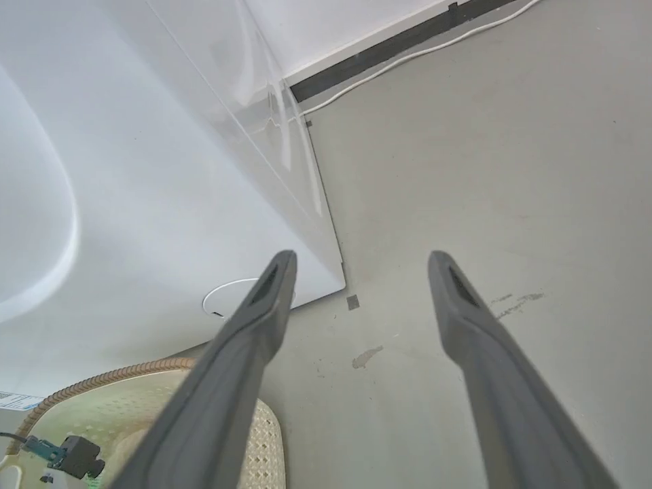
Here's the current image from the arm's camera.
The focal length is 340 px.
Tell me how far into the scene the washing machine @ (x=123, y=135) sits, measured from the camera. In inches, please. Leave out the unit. 9.0
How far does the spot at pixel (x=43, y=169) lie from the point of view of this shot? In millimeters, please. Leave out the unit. 257
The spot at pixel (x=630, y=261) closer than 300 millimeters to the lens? No
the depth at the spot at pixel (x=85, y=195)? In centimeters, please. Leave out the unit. 26.1
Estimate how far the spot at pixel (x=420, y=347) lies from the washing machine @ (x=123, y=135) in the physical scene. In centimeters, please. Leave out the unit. 37.4
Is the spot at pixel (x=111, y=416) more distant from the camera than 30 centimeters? Yes
